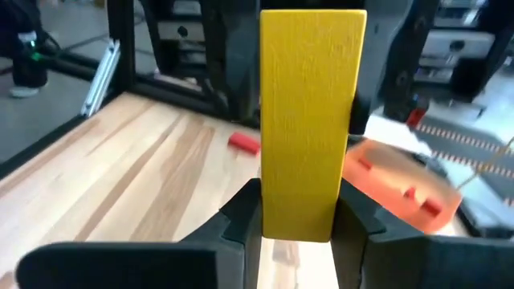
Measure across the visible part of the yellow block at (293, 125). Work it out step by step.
True size: about 2.6 cm
Endpoints: (261, 125), (348, 125)
Apparent size = 348 - 261 = 87 px
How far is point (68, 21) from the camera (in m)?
2.98
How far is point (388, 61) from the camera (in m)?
0.12
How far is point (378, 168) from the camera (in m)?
0.53
